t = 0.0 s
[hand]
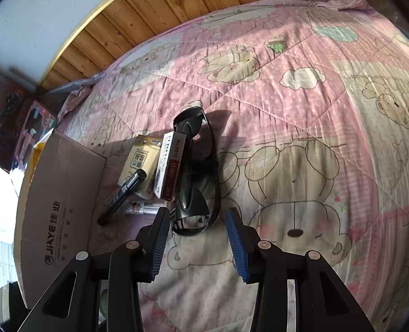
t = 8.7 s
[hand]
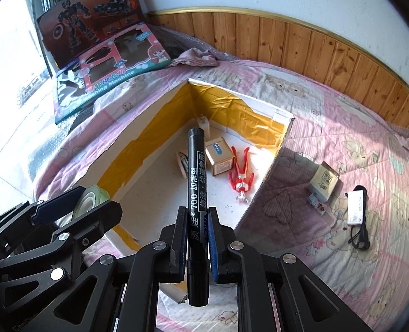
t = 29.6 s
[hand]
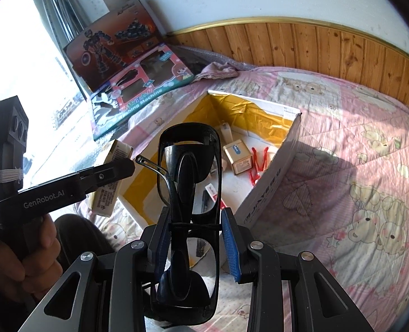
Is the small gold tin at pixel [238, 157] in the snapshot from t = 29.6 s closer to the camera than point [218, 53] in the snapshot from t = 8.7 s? yes
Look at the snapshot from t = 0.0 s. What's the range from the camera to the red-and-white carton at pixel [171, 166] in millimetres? 167 millimetres
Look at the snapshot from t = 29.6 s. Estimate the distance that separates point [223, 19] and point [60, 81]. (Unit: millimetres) 4739 millimetres
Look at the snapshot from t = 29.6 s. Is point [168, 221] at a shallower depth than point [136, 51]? yes
